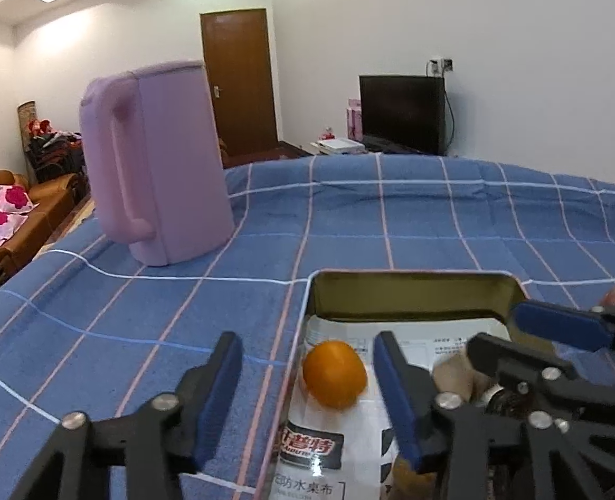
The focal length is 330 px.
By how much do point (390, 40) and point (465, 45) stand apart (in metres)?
0.673

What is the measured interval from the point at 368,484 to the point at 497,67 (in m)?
1.618

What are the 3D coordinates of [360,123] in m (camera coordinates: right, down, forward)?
(0.382, -0.911, 2.173)

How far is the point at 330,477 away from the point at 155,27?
4515 mm

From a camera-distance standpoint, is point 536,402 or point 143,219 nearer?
point 536,402

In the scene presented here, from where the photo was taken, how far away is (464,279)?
0.673 feet

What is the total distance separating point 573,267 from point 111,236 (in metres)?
0.477

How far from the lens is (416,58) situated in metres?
1.601

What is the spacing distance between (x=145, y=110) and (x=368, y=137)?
6.592 feet

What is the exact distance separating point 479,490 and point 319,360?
0.130 meters

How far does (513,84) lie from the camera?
1074 millimetres

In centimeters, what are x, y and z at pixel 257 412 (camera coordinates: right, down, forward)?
(-2.9, 9.4, 17.0)

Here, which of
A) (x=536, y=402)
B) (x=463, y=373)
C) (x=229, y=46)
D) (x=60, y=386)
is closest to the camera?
(x=536, y=402)

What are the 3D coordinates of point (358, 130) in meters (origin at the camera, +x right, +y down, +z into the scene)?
(0.374, -0.873, 2.229)

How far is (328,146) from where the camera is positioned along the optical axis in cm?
216.0

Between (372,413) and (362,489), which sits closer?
(362,489)

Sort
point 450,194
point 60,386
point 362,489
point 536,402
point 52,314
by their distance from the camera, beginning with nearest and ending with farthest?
point 536,402 → point 362,489 → point 60,386 → point 52,314 → point 450,194

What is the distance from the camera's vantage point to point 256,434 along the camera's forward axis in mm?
156

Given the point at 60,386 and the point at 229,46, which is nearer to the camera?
the point at 60,386

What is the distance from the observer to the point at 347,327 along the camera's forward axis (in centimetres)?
22.9

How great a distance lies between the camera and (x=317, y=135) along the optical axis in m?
3.277

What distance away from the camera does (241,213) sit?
1.400 feet

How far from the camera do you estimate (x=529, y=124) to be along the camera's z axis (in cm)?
107.6
